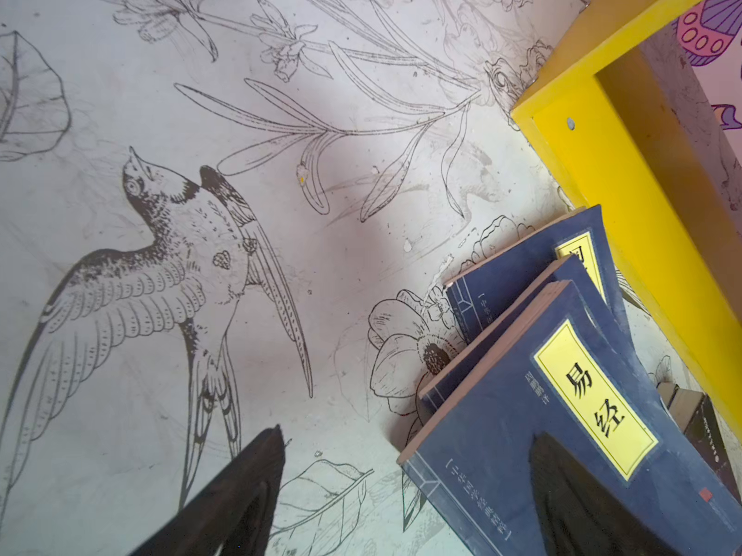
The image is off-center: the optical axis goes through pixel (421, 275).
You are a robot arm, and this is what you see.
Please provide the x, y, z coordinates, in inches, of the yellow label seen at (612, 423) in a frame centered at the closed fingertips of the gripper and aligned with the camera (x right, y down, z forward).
(4.9, 1.3, 3.6)
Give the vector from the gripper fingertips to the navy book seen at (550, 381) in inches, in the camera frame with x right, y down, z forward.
(3.3, 0.3, 3.3)
